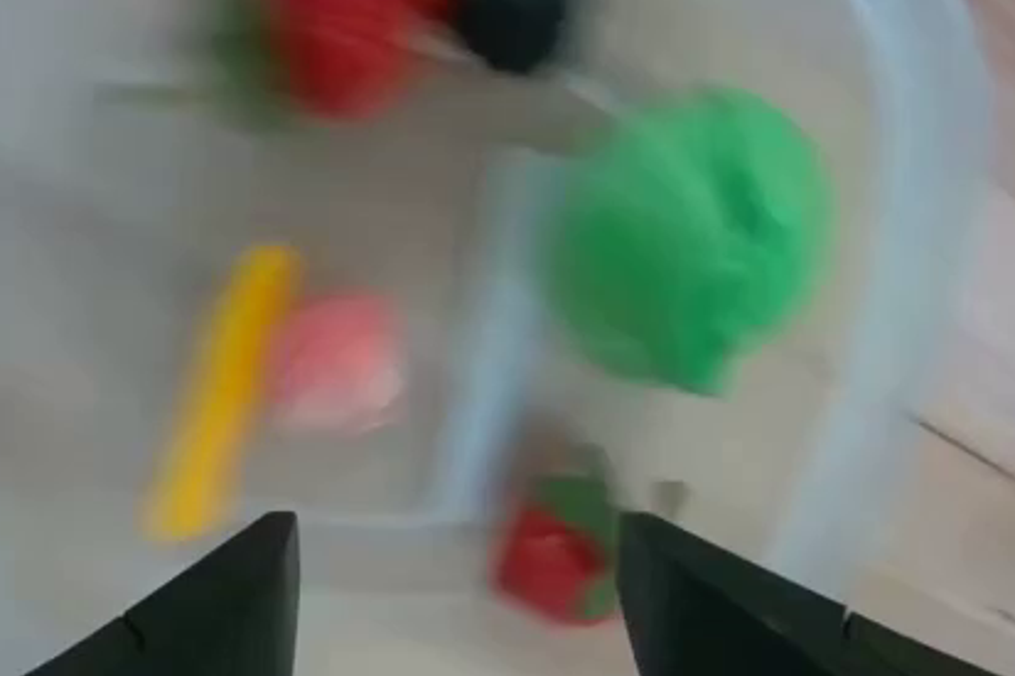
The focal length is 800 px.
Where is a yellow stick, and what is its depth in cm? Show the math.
Pixel: (219, 392)
Endpoints: (188, 382), (263, 406)
Size in pixels = √((263 - 188)² + (406 - 382)²) = 79 px
Real size ≈ 1.7 cm
Distance from the camera = focal length × real size / size in pixels = 800 × 1.7 / 79 = 17.2 cm
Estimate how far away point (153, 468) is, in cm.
18.4
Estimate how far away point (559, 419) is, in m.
0.194
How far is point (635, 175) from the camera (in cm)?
15.2
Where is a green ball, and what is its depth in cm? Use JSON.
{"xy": [689, 237], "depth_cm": 14.6}
